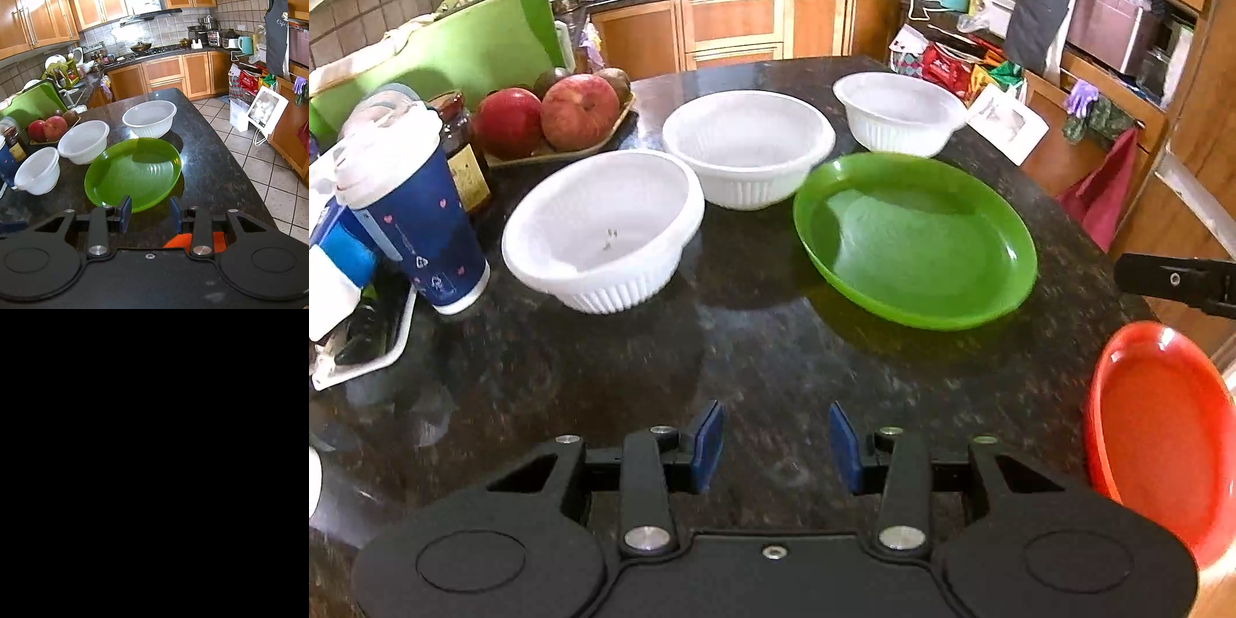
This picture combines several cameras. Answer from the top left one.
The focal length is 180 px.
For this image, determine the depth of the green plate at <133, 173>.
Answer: About 35 centimetres from the camera.
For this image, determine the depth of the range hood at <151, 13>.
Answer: About 198 centimetres from the camera.
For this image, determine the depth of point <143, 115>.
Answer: About 46 centimetres from the camera.
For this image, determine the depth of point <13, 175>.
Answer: About 37 centimetres from the camera.
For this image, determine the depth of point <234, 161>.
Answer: About 32 centimetres from the camera.
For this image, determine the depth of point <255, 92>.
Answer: About 171 centimetres from the camera.
